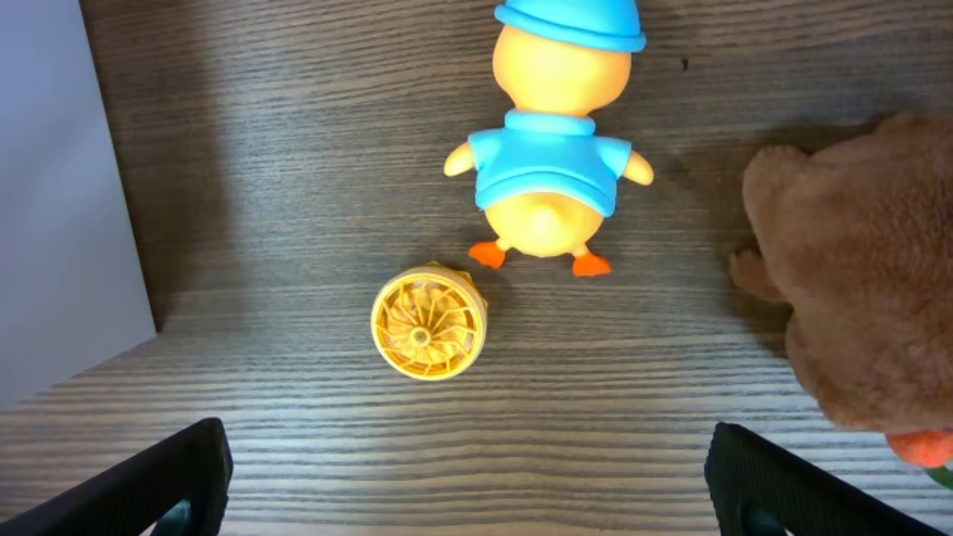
I want to know how far the yellow duck is from the camera. (in m)
0.17
With the gripper opened to 0.12 m, will the yellow toy wheel fit between the fingers? Yes or no?
yes
How far would I have to move to get from the brown plush toy at (x=849, y=206) to the yellow toy wheel at (x=428, y=317) in a straight line? (in m)
0.16
